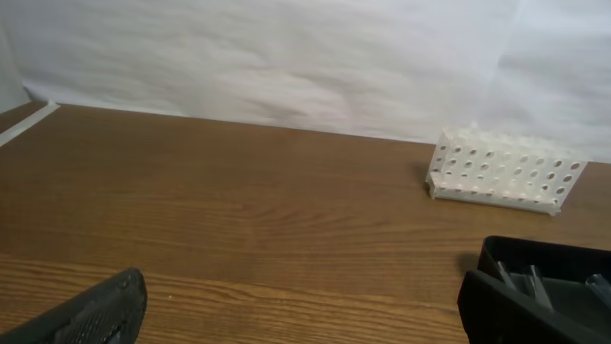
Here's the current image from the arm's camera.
What depth would a depth sensor at the camera report for pixel (x=552, y=14)? A rough figure will do. Use a full sentence. Along the camera's viewing axis, pixel (x=552, y=14) is 52 cm out.
What's the z-distance of pixel (x=182, y=249) from the camera? A rough figure will do. Use a full sentence. Seen from the camera, pixel (x=182, y=249) lies at a depth of 34 cm.
what is distance of pixel (x=589, y=203) to the camera
A rough figure will do. Use a full sentence. Relative to the camera, pixel (x=589, y=203) sits at a depth of 50 cm.
Please give distance of pixel (x=589, y=203) from pixel (x=552, y=14). A rough figure will do. Use a full sentence. Between pixel (x=589, y=203) and pixel (x=552, y=14), the distance is 30 cm.
Pixel (x=276, y=333) is how far from the camera? A rough figure will do. Use a full sentence. Pixel (x=276, y=333) appears at a camera distance of 27 cm.
